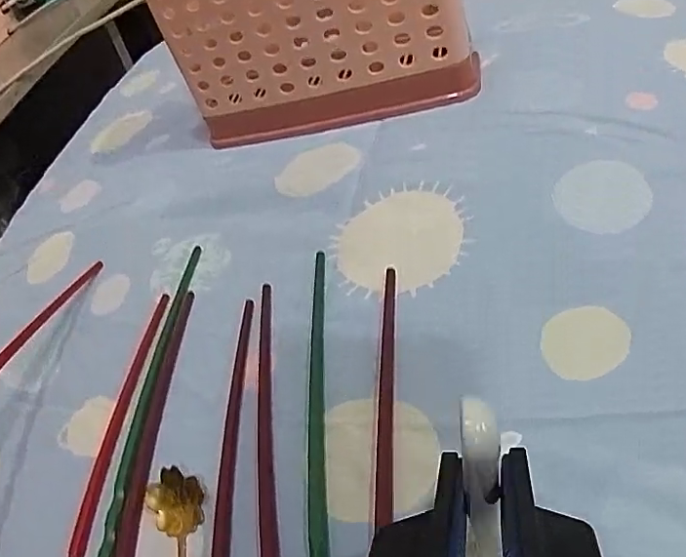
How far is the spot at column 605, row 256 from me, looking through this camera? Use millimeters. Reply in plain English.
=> The camera sees the spot at column 605, row 256 at a depth of 239mm.
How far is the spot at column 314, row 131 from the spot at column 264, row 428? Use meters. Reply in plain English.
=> The direct distance between the spot at column 314, row 131 and the spot at column 264, row 428 works out to 0.204m.
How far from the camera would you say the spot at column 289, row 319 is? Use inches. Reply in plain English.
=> Along the camera's viewing axis, the spot at column 289, row 319 is 10.9in out.
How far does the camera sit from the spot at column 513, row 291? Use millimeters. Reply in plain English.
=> Along the camera's viewing axis, the spot at column 513, row 291 is 244mm out.
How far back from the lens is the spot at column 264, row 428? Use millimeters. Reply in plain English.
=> The camera is separated from the spot at column 264, row 428 by 238mm.
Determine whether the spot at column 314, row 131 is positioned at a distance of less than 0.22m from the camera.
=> No
